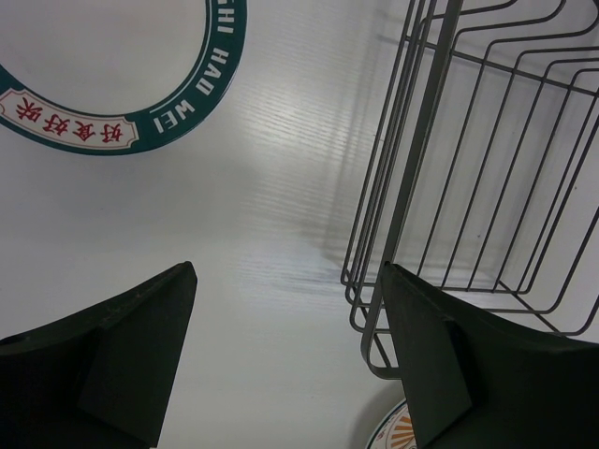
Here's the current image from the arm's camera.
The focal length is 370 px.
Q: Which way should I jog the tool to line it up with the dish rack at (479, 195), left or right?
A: Right
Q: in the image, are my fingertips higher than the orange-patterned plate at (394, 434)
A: Yes
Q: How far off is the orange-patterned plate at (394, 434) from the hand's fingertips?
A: 0.361 m
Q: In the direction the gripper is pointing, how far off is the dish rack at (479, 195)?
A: 0.151 m
